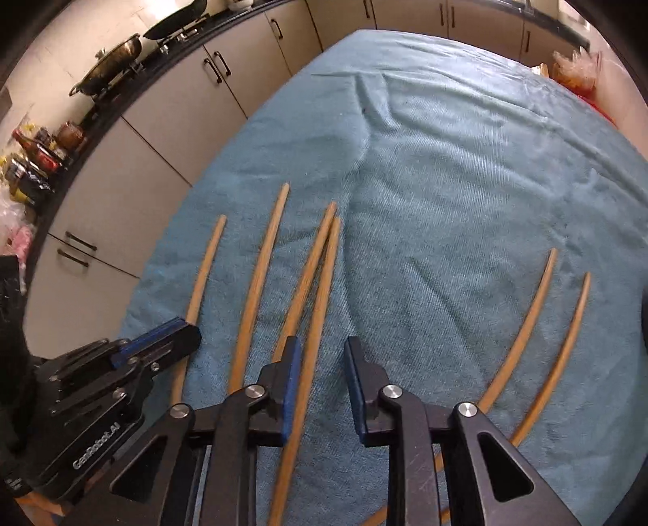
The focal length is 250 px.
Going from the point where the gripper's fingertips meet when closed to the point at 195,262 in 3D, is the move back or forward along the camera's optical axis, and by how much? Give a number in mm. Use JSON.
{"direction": "forward", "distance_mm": 31}

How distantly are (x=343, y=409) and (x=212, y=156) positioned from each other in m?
0.98

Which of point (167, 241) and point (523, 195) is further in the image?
point (167, 241)

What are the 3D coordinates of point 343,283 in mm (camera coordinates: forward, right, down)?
(134, 13, 2)

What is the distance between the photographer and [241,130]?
0.662 feet

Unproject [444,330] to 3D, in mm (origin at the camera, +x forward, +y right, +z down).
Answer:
(114, 64, 26)

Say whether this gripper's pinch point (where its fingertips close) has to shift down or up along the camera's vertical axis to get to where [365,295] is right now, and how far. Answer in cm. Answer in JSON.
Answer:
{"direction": "up", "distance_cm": 2.8}

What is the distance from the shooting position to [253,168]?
178mm

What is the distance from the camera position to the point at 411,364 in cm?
11.3

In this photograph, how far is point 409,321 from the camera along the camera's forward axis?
119mm

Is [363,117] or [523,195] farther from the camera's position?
[363,117]

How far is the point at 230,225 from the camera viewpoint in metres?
0.16

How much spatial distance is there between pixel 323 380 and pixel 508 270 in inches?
4.78

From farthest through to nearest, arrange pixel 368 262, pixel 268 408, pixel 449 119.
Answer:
pixel 449 119 → pixel 368 262 → pixel 268 408

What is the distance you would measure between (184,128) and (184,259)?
77.9 centimetres

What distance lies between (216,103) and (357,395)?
39.77 inches

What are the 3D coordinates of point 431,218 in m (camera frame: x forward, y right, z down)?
(0.133, 0.066, -0.036)

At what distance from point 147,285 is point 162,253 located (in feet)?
0.10

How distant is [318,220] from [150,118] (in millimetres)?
778

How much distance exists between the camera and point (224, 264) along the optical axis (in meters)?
0.15

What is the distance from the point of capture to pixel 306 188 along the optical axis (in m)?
0.16

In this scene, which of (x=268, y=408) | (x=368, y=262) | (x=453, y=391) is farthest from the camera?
(x=368, y=262)

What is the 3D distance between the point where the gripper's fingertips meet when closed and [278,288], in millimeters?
42

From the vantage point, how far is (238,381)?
0.13 metres

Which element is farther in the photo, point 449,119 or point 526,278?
point 449,119

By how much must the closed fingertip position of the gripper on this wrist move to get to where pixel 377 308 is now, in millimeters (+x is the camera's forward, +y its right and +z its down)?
(-4, 29, -22)

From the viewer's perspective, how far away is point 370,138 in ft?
0.53
